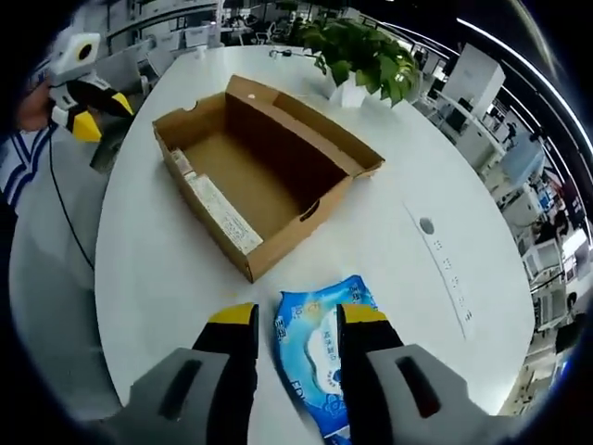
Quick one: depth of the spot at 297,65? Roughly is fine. Approximately 75 centimetres.
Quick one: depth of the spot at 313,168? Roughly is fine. Approximately 26 centimetres.
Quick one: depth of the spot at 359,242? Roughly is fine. Approximately 28 centimetres.
